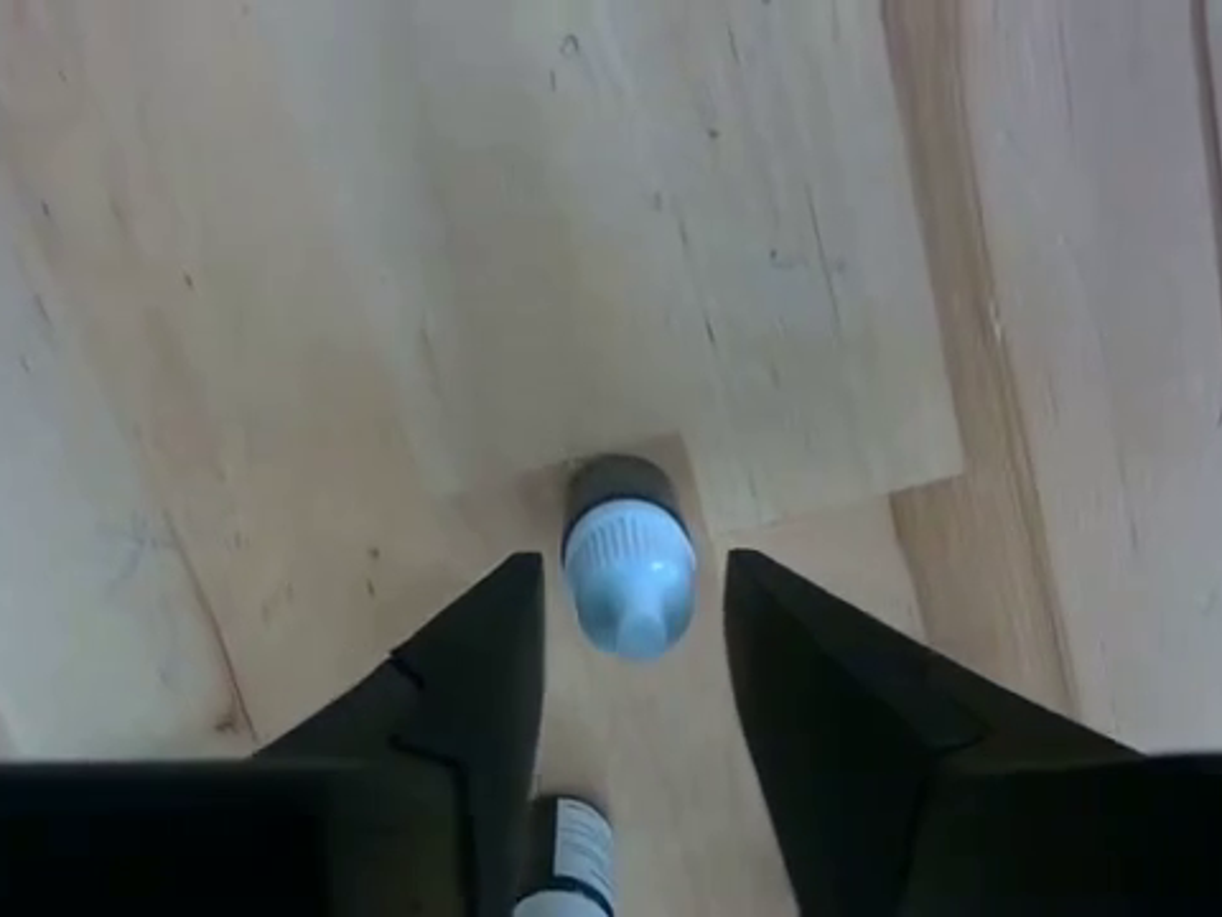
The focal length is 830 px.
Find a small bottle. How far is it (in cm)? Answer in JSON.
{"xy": [625, 548], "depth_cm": 10.2}
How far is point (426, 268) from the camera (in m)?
0.131
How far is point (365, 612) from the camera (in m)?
0.145
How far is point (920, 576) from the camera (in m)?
0.141
